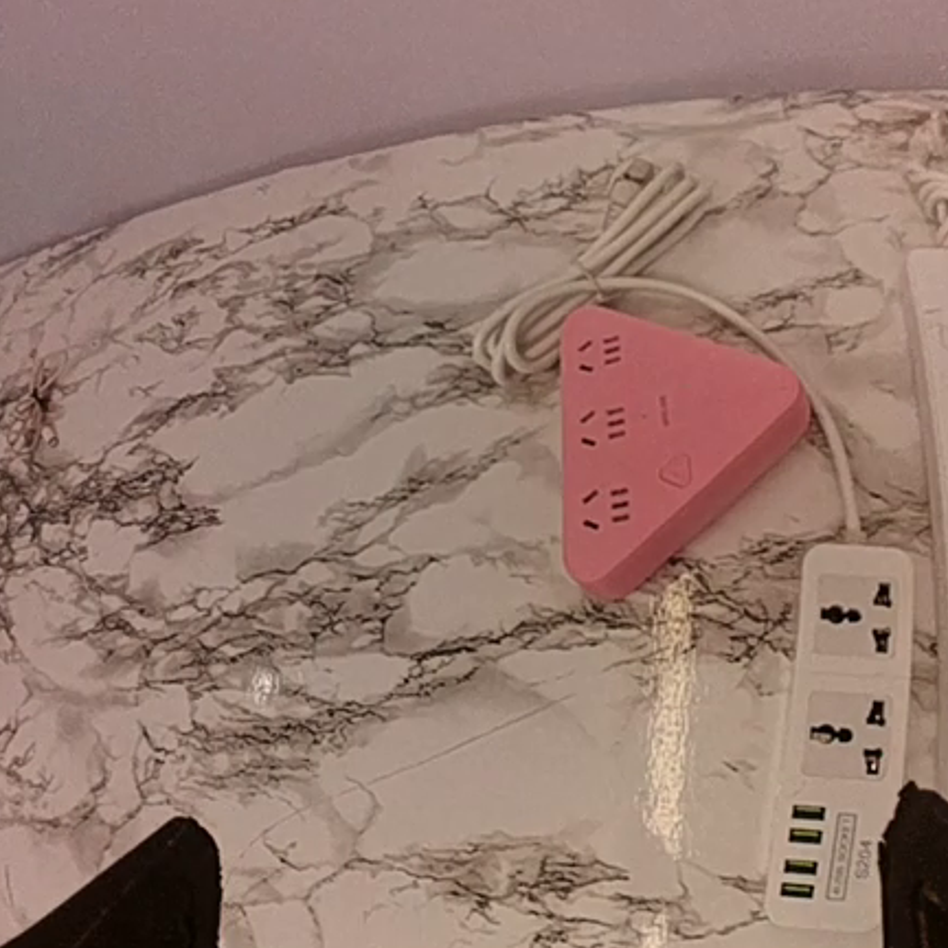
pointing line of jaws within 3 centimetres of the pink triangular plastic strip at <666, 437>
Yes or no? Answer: no
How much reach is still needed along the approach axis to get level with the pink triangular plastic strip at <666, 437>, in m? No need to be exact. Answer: 0.25 metres
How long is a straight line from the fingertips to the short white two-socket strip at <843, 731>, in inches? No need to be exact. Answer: 9 inches
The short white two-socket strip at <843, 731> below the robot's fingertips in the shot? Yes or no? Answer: no
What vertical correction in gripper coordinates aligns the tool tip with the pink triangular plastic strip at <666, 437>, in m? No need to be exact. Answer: 0.04 metres down
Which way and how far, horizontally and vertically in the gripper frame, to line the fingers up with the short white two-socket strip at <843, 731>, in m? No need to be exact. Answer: 0.12 metres right, 0.12 metres down
